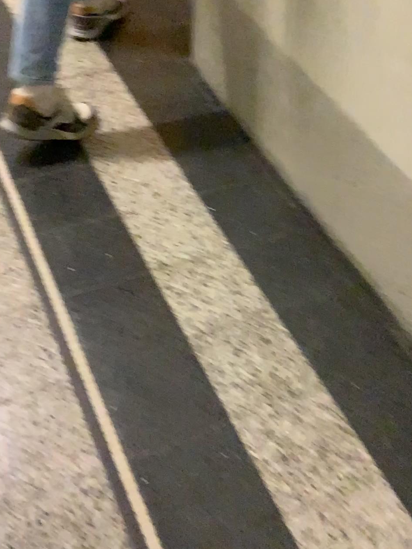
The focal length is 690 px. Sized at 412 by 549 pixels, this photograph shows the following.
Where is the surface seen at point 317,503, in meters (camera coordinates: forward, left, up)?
(1.18, -0.19, -0.39)

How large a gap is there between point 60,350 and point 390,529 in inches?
26.9

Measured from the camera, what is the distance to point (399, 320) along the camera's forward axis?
1.47m

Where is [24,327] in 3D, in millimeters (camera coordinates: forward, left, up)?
(1392, 360, -105)

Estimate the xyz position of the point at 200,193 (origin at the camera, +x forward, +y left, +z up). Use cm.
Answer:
(171, 1, 20)

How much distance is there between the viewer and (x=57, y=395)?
1288 mm

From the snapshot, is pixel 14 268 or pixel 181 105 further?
pixel 181 105

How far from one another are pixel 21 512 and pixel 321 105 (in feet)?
3.45

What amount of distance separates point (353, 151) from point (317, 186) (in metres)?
0.20

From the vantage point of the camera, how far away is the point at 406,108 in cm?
128

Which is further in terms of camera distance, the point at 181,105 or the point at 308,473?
the point at 181,105

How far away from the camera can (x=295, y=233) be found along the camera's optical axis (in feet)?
5.34

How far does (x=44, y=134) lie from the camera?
1.74 m

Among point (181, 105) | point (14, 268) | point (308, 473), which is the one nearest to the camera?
point (308, 473)

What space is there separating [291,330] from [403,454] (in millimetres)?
328

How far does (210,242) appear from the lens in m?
1.59

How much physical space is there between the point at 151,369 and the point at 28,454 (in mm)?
273

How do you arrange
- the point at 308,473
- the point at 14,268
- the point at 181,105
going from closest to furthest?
the point at 308,473, the point at 14,268, the point at 181,105

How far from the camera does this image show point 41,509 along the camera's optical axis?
114cm

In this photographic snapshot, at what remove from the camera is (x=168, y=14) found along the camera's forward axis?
234 centimetres

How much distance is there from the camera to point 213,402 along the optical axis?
130cm

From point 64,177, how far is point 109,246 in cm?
28
